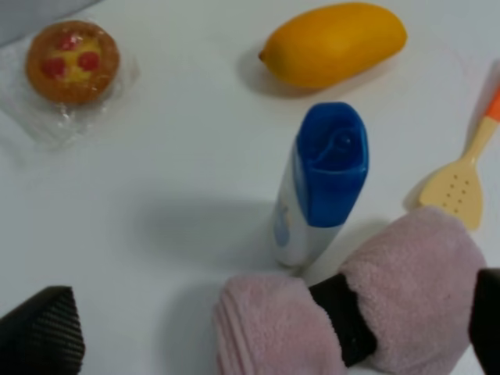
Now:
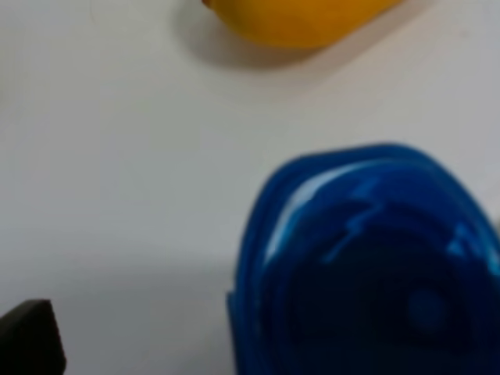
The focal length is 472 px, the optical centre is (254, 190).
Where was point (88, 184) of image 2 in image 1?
[182, 164]
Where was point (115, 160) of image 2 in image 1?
[195, 154]
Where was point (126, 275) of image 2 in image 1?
[201, 209]
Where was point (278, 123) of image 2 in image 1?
[277, 141]
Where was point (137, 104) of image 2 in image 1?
[207, 127]
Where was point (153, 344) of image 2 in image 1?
[215, 241]
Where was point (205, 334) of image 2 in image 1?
[240, 238]
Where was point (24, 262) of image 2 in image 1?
[150, 200]
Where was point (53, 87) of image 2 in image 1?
[164, 116]
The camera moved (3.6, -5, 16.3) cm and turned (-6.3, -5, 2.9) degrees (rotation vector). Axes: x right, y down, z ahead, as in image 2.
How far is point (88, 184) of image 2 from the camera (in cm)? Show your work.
Match in image 1: (182, 164)
Lens distortion: small
Corrected for the turn = (182, 164) rotated by (6.3, 5, -2.9) degrees = (221, 115)
Disparity in x = 221 - 88 = 133 px
Pixels from centre = 221 - 254 = -33 px
Depth = (focal length * move right - pixels from centre * move ahead) / disparity = (472 * 3.6 - (-33) * 16.3) / 133 = (1699.2 - (-537.9)) / 133 = 2237.1 / 133 = 16.8 cm
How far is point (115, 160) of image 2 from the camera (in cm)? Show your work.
Match in image 1: (195, 154)
Lens distortion: small
Corrected for the turn = (195, 154) rotated by (6.3, 5, -2.9) degrees = (233, 104)
Disparity in x = 233 - 115 = 118 px
Pixels from centre = 233 - 254 = -21 px
Depth = (focal length * move right - pixels from centre * move ahead) / disparity = (472 * 3.6 - (-21) * 16.3) / 118 = (1699.2 - (-342.3)) / 118 = 2041.5 / 118 = 17.3 cm
